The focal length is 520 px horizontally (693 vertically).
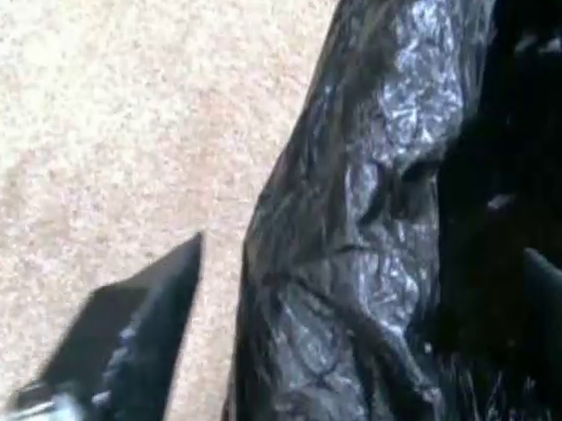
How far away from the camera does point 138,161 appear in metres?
0.378

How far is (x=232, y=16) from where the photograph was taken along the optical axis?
1.399 feet

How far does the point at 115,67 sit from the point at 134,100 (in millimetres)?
26

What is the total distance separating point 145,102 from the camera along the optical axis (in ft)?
1.290

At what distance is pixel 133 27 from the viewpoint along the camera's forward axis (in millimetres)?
414

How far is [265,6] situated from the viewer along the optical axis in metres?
0.431

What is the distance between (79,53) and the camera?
1.319 ft

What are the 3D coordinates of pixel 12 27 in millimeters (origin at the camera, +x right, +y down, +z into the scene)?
(-196, -100, 404)

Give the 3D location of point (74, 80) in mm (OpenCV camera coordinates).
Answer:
(-148, -70, 393)

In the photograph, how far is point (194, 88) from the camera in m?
0.401

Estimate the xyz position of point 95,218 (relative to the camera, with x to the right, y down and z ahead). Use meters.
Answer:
(-0.124, 0.005, 0.359)

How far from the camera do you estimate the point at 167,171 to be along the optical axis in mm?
377

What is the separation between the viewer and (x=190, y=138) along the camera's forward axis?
387 millimetres
